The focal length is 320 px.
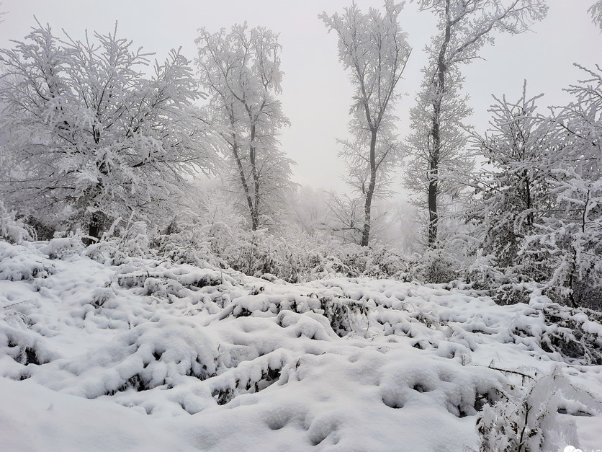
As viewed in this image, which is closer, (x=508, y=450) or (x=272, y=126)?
(x=508, y=450)

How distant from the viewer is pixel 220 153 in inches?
347

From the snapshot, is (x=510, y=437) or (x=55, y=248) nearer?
(x=510, y=437)

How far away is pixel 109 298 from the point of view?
3.82 meters

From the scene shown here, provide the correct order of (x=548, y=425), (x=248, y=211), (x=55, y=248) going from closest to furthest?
(x=548, y=425) < (x=55, y=248) < (x=248, y=211)

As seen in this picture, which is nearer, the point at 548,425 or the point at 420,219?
the point at 548,425

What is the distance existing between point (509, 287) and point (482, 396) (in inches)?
141

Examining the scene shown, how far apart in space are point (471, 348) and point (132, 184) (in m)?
6.47

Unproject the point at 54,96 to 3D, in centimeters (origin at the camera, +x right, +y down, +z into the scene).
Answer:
(-519, -273, 671)

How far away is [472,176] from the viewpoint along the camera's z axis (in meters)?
6.79

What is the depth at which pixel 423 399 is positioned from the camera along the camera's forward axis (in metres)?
2.05

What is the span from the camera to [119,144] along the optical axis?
686cm

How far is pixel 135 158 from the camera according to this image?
24.2ft

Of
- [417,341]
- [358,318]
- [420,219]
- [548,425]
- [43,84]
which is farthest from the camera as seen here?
[420,219]

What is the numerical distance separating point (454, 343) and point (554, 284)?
2.55 metres

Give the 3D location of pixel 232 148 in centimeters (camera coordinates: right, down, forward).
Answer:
(-301, -340, 1403)

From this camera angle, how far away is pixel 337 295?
13.6 ft

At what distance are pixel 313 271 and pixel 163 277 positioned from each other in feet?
10.6

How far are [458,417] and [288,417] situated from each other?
105cm

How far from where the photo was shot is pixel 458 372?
2255 millimetres

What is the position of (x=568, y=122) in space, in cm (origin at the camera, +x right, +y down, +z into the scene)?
(450, -174, 550)

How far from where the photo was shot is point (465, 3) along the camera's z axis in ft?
33.9

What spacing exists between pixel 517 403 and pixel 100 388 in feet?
8.50
